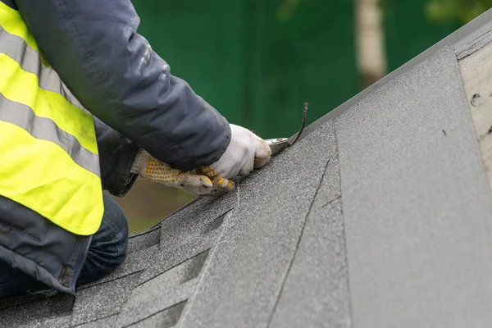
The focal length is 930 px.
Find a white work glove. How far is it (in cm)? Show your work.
Pixel: (177, 176)
Endpoints: (134, 162), (233, 189)
Span in the image = √((233 − 134)² + (189 − 162)²) = 103 px
Physical span ≈ 19.0 cm
Distance = focal length × physical span / span in the image = 930 × 19.0 / 103 = 171.6 cm
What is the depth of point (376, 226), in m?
1.27
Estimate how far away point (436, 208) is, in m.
1.26
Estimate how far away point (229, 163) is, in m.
1.70
